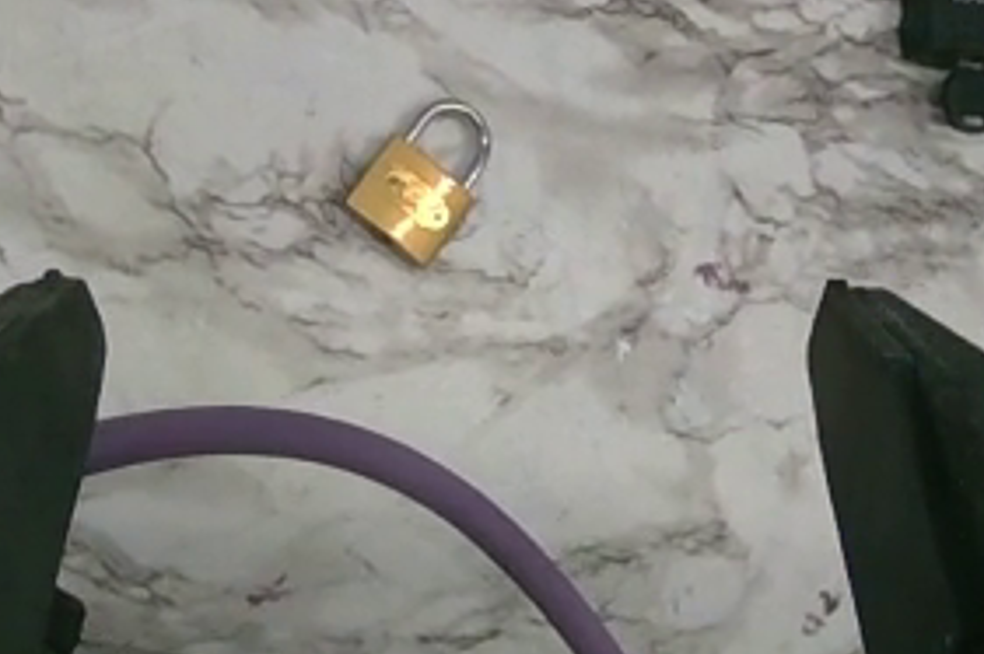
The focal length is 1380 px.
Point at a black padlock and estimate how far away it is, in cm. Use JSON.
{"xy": [968, 22], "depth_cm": 56.7}
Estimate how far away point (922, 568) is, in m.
0.113
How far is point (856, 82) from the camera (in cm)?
57.2
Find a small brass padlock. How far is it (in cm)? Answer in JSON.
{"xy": [414, 204], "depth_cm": 46.8}
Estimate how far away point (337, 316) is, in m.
0.463
